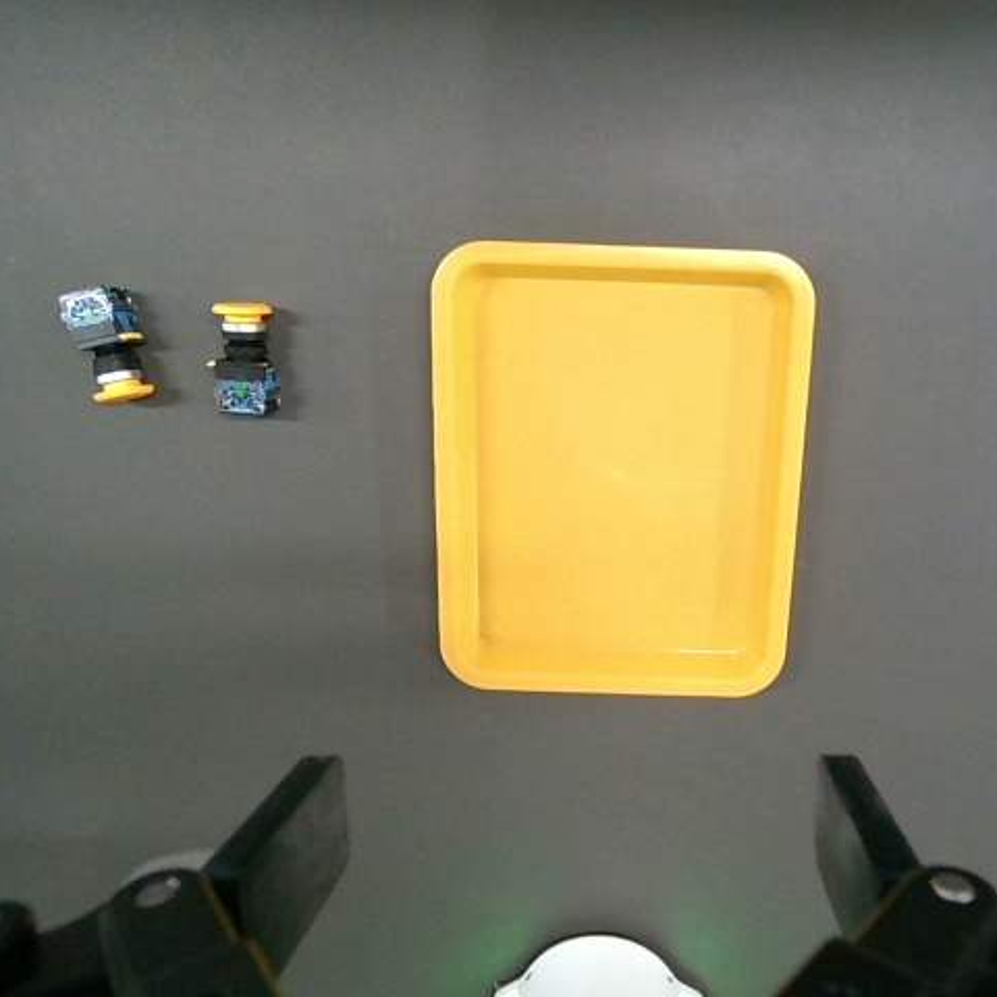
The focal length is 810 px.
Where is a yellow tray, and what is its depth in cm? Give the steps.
Pixel: (620, 385)
Endpoints: (609, 691), (625, 249)
Span in pixels = √((625 - 609)² + (691 - 249)²) = 442 px
Physical span ≈ 33.0 cm
Depth = focal length × physical span / span in pixels = 810 × 33.0 / 442 = 60.5 cm
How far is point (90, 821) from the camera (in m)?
0.688
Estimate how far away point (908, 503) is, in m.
0.614
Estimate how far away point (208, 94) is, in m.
0.551
